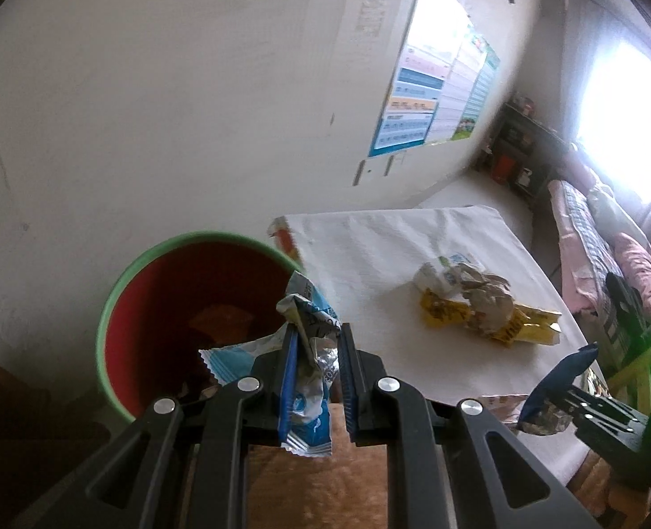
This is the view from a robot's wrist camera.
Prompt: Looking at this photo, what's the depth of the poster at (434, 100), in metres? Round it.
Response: Around 0.79 m.

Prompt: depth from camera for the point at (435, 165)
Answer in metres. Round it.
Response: Around 1.24 m.

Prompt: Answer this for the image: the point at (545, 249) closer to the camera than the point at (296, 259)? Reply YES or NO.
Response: NO.

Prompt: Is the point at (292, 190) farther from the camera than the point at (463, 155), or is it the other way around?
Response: The point at (463, 155).

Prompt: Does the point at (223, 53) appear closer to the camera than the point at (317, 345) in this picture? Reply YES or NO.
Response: NO.

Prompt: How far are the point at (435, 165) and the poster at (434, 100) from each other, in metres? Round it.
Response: Around 0.49 m.

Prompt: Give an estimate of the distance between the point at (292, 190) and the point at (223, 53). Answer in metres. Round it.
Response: Around 0.35 m.

